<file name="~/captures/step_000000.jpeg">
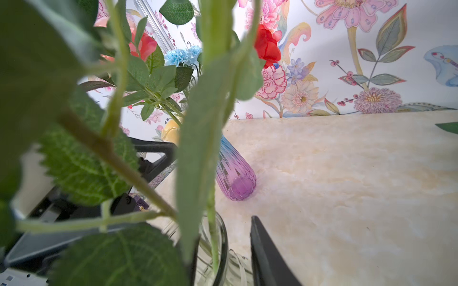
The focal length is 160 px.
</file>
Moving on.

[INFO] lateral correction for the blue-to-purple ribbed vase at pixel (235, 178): right: 3 centimeters
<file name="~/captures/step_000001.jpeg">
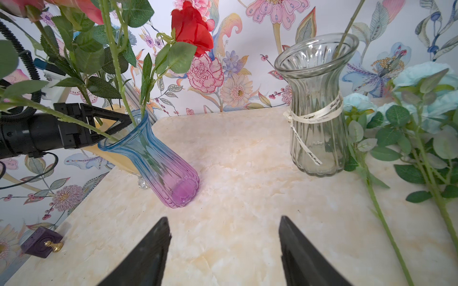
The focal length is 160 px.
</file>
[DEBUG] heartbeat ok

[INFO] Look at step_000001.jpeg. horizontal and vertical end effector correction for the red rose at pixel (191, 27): left: 5 centimeters, up: 12 centimeters
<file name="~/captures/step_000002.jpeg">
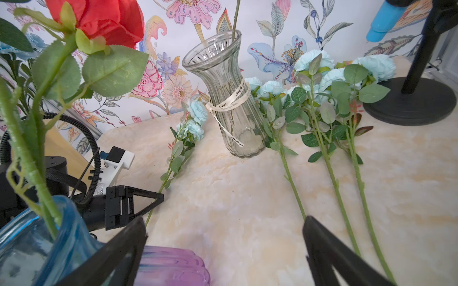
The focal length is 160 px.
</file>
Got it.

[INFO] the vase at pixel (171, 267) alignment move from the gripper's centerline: left: 6 centimeters, down: 12 centimeters
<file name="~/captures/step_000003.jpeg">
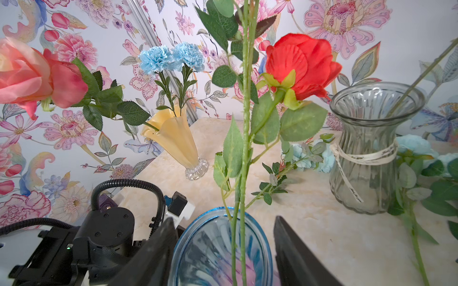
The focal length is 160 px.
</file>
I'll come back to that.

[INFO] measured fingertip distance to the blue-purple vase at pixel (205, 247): 11 centimeters
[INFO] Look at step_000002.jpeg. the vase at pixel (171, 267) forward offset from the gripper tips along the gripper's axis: 4 centimeters
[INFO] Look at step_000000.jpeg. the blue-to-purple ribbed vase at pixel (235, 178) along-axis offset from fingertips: 27 centimeters
